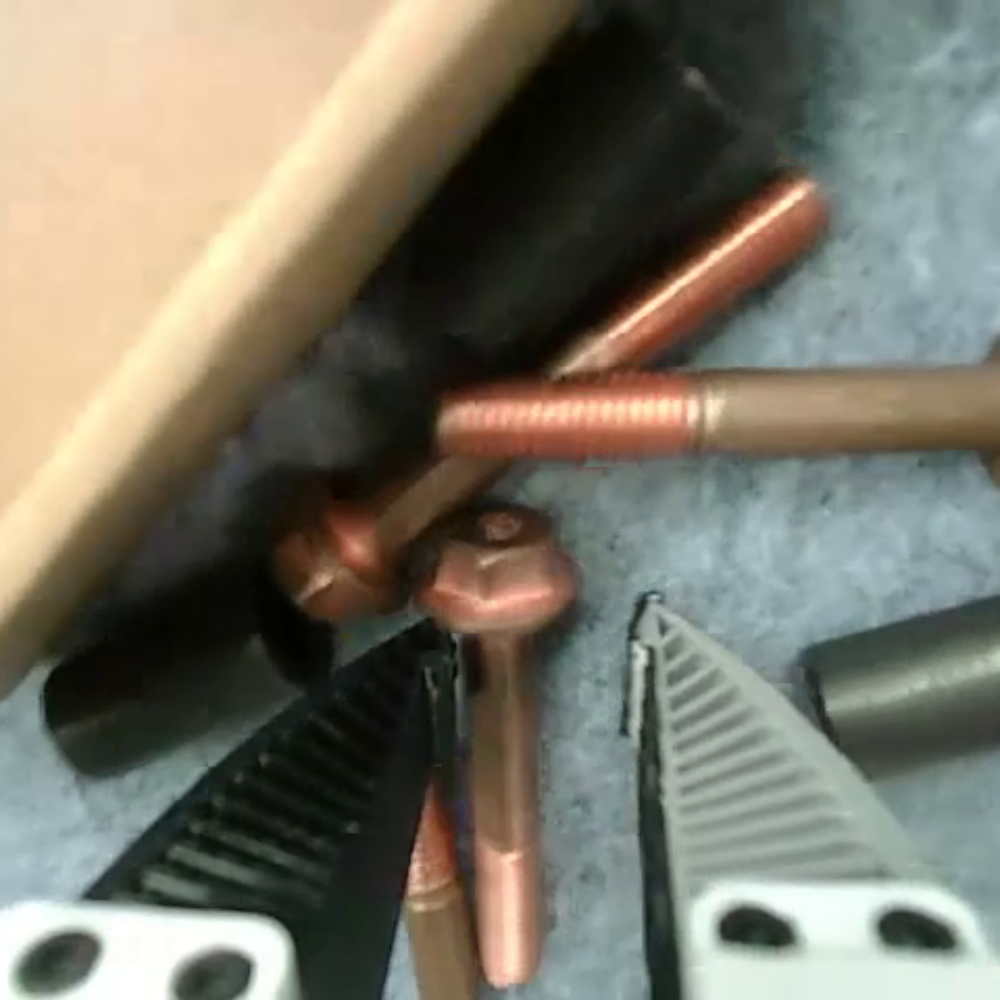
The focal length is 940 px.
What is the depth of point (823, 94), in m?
0.105
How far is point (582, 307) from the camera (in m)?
0.111
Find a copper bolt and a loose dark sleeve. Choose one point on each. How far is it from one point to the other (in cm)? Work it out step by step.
Copper bolt: at (503, 780), depth ≈ 12.7 cm
Loose dark sleeve: at (969, 669), depth ≈ 11.1 cm
Offset in the image plane ≈ 5.8 cm
Depth offset = 12.7 - 11.1 = 1.6 cm
Distance = √(offset in the image plane² + depth offset²) = √(5.8² + 1.6²) = 6.0 cm
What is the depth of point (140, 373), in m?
0.067
